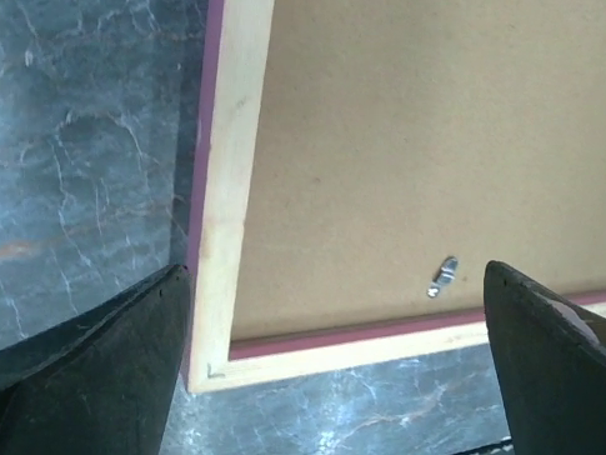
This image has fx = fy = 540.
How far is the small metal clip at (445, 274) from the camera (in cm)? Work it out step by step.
Real span: about 2.3 cm
Edges: (432, 297), (455, 259)
Span in the image = sqrt((455 - 432)^2 + (297 - 259)^2) = 44 px
Distance = focal length * real span / span in the image = 540 * 2.3 / 44 = 28.2 cm
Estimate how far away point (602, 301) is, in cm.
32.5
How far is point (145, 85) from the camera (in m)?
0.174
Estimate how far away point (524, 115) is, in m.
0.247
